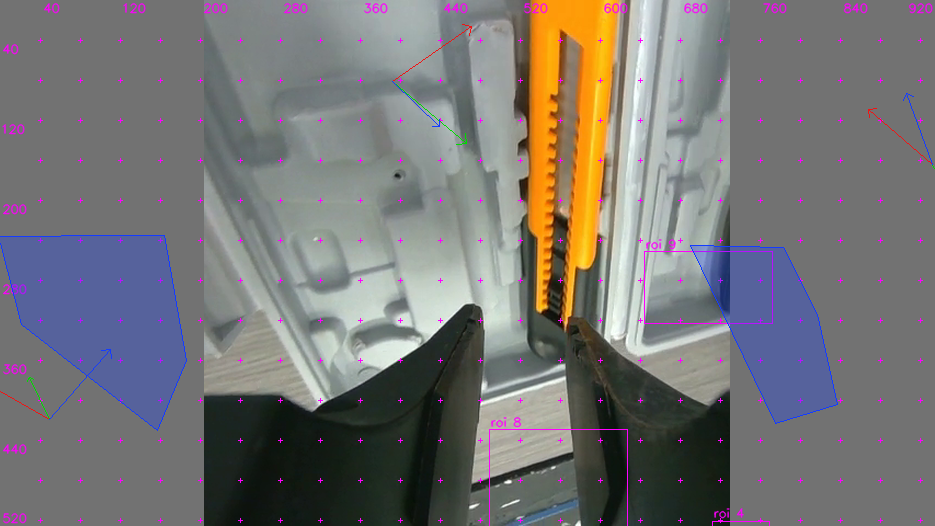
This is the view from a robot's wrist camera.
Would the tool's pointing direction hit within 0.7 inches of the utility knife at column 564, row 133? no
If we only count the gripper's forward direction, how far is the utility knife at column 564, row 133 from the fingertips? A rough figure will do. 2 inches
